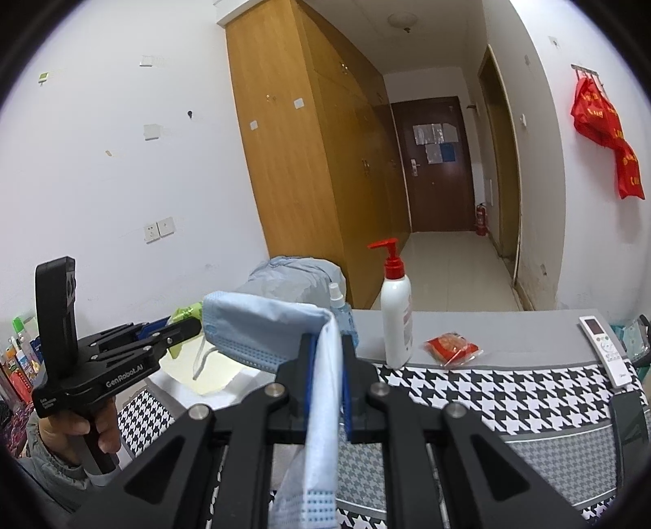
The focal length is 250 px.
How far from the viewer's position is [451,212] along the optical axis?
3.320 metres

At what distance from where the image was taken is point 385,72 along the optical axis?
268.4cm

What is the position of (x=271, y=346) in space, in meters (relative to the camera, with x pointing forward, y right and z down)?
(0.133, -0.031, 0.039)

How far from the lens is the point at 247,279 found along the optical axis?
1.599 metres

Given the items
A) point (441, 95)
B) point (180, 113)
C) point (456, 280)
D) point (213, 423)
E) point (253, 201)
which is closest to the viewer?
point (213, 423)

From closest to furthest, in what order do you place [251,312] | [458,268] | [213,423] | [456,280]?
1. [213,423]
2. [251,312]
3. [456,280]
4. [458,268]

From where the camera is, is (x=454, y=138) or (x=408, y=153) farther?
(x=408, y=153)

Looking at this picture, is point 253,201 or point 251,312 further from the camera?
point 253,201

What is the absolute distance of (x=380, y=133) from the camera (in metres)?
2.385

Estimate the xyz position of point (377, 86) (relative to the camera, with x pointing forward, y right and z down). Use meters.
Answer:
(2.463, 0.661, -2.445)

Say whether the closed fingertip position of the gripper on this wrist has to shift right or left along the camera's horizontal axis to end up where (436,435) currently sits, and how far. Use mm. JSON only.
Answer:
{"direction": "right", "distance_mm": 33}

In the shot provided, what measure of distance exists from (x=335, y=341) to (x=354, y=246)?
158.6 cm

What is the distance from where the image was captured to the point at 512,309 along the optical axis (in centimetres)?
146.3

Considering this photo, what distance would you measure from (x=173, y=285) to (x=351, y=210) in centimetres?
118.3

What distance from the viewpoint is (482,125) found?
2.152 m

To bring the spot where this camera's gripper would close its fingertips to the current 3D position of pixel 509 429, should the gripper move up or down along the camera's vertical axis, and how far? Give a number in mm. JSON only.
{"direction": "down", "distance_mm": 154}

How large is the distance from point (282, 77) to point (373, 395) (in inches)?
66.55

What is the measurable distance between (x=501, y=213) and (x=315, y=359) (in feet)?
9.235

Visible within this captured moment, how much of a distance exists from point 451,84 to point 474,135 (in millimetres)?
845

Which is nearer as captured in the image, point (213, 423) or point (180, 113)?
point (213, 423)

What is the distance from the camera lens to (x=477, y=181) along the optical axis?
293.3cm

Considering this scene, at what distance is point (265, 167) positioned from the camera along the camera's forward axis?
149.1 centimetres

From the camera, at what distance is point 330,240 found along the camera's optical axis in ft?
5.021

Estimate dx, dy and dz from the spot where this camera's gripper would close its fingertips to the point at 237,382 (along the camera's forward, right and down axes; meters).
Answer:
(0.062, -0.077, 0.054)

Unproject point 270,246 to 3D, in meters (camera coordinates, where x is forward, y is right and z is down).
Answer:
(1.764, -0.400, -0.221)

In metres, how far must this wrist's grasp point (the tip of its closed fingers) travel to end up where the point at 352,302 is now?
1.543

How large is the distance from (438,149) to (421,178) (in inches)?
20.52
